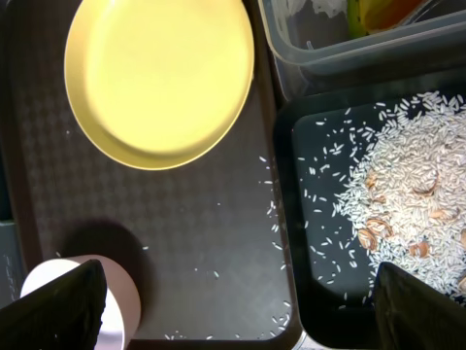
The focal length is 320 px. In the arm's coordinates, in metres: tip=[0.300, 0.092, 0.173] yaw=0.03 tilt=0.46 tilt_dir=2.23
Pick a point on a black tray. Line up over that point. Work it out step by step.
Black tray: pixel (341, 327)
Spot straight below the gripper: (296, 203)
Error right in the image: about 0.039 m
Error up in the image: about -0.099 m
Image right, in the arm's axes = (cos(yaw), sin(yaw)) = (cos(0.03), sin(0.03)) = (1.000, 0.030)
Image up, in the arm's axes = (-sin(yaw), cos(yaw)) = (-0.030, 1.000)
Move = error right * image right + error up * image up = 0.039 * (1.000, 0.030) + (-0.099) * (-0.030, 1.000) = (0.042, -0.098) m
Goal = tip + move = (0.300, 0.092) + (0.042, -0.098) = (0.342, -0.006) m
Distance to move = sqrt(0.042^2 + (-0.098)^2) = 0.107 m
Lined up already (within 0.02 m)? 0.107 >= 0.02, so no
